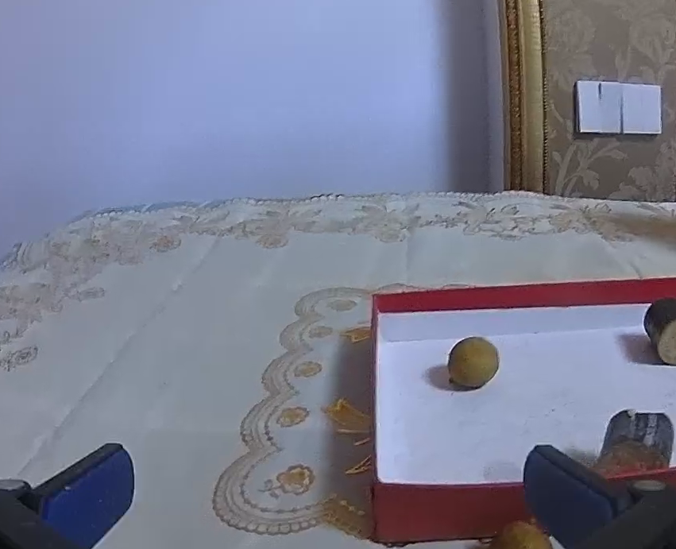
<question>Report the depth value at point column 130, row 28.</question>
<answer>About 95.5 cm.</answer>
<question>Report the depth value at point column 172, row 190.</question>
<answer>About 105.8 cm.</answer>
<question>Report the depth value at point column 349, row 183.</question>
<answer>About 107.3 cm.</answer>
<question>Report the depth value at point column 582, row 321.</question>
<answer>About 38.9 cm.</answer>
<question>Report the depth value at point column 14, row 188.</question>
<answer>About 103.6 cm.</answer>
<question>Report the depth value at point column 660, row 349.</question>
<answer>About 34.1 cm.</answer>
